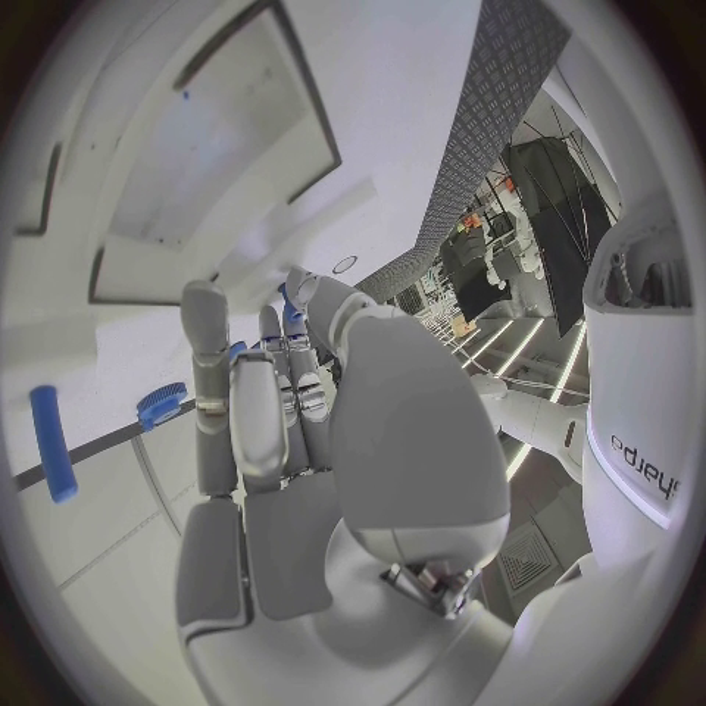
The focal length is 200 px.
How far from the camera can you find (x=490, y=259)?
1.678 m

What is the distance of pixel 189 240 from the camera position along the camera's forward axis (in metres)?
0.046

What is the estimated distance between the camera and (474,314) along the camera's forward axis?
2.201m

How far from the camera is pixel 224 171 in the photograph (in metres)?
0.035

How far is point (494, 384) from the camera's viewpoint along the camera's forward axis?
377mm

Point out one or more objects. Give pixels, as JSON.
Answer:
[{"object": "blue cylindrical peg", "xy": [53, 443]}]

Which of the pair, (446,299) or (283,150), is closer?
(283,150)

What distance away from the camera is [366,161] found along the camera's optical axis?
66 millimetres

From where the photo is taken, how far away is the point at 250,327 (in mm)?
154

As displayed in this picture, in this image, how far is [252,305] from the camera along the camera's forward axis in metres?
0.122

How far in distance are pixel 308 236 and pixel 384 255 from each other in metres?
0.119

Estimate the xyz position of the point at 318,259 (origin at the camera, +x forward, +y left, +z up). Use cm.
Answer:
(12.0, 1.8, 4.7)

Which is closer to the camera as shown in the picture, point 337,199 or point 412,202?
point 337,199

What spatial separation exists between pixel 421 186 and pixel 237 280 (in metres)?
0.115

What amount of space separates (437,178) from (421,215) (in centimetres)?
3.5

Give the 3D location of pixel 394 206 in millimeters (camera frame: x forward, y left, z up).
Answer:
(110, -31, 74)

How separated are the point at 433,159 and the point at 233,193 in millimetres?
99

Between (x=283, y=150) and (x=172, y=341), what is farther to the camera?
(x=172, y=341)
